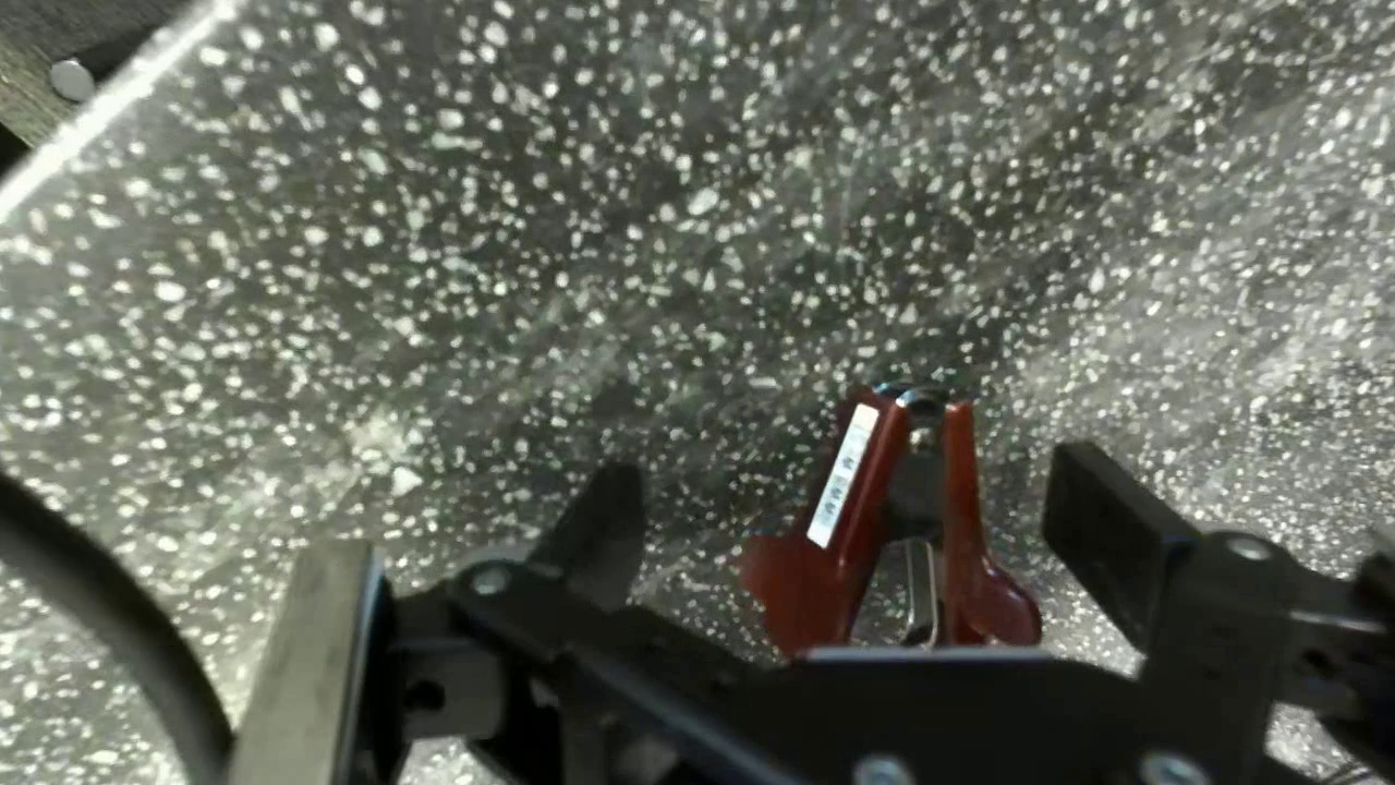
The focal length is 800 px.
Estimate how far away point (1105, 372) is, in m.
0.171
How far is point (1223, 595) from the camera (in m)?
0.101
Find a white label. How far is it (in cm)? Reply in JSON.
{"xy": [864, 418], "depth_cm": 14.9}
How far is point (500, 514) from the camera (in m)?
0.148
